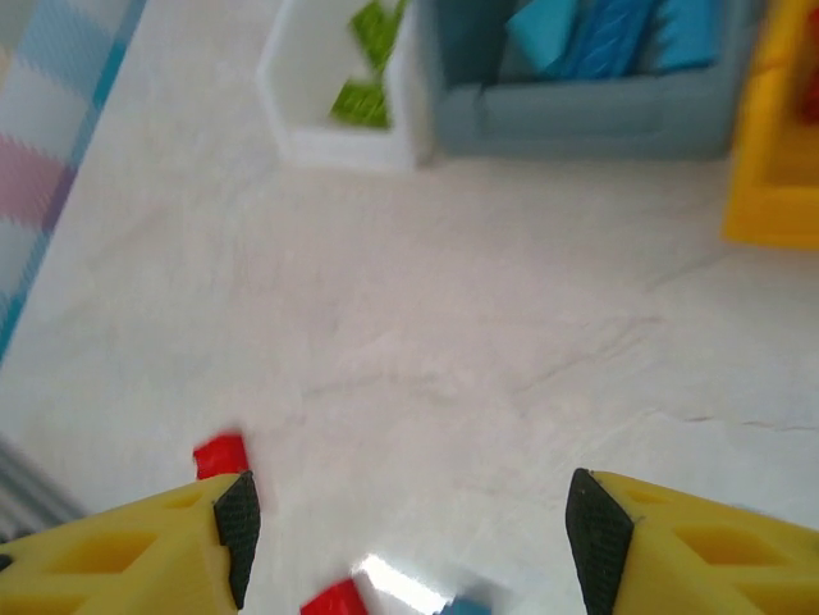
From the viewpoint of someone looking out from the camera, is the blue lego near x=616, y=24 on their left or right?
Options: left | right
right
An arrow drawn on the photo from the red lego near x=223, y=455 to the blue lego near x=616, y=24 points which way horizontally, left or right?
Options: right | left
right
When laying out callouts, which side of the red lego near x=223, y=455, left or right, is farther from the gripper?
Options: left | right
left
